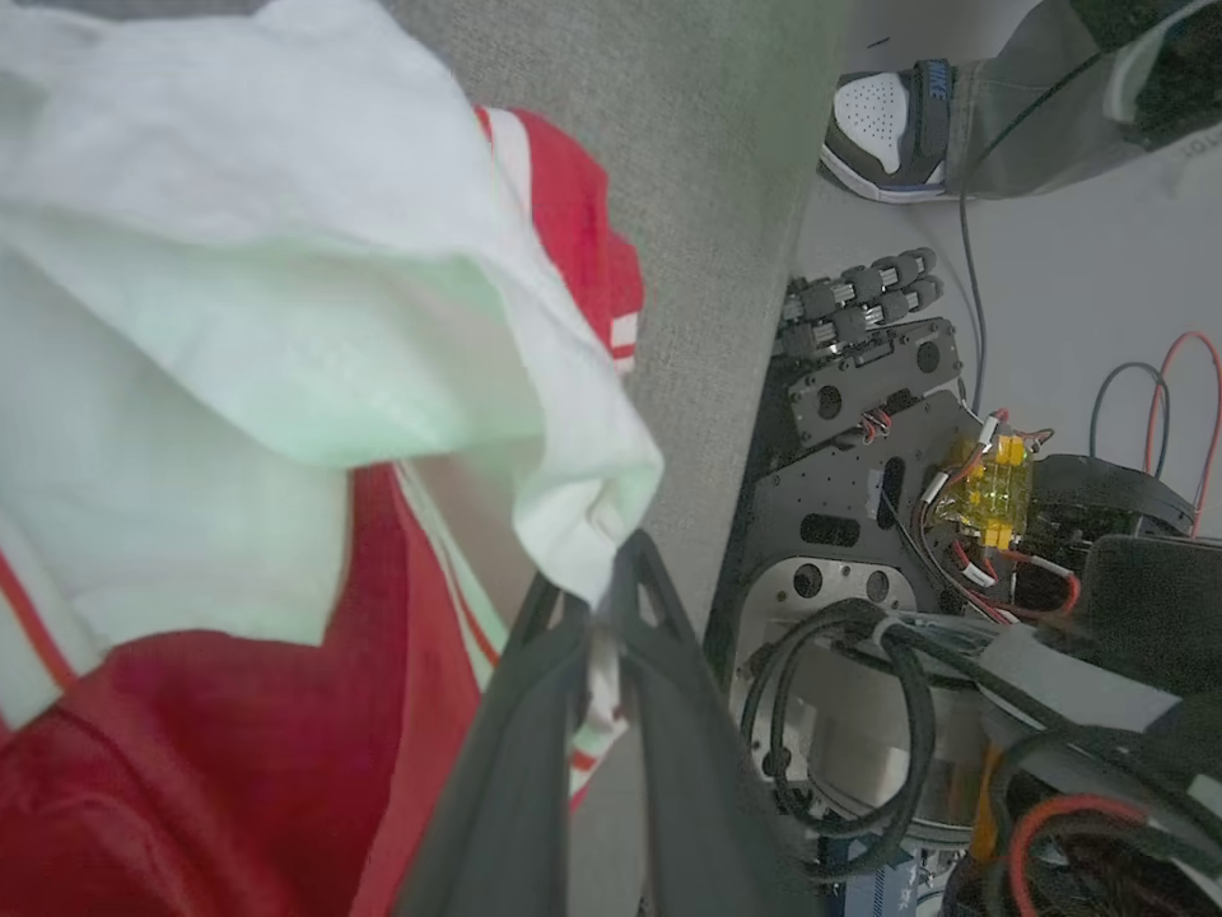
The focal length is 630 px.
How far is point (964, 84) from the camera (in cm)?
59.1
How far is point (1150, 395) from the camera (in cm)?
86.0
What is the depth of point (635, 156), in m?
0.19
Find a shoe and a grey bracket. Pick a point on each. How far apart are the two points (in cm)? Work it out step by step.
Shoe: pixel (894, 106), depth ≈ 61.5 cm
Grey bracket: pixel (910, 364), depth ≈ 46.1 cm
Gap across the image ≈ 28.5 cm
Depth gap = 61.5 - 46.1 = 15.4 cm
Total distance = sqrt(gap across the image^2 + depth gap^2) = sqrt(28.5^2 + 15.4^2) = 32.4 cm
